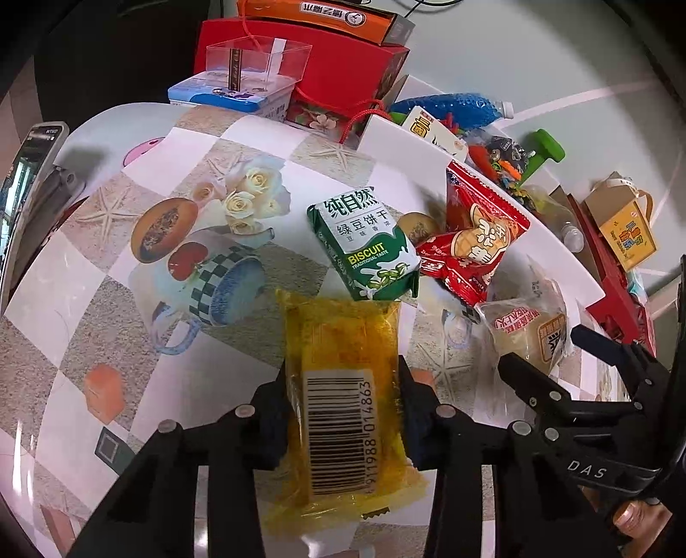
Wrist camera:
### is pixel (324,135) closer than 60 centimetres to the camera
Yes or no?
yes

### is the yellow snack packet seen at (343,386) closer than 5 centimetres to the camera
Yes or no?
no

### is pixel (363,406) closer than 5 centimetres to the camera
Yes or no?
no

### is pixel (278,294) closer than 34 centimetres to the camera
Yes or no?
yes

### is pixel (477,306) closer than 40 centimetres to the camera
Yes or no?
yes

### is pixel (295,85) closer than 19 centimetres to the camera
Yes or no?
no

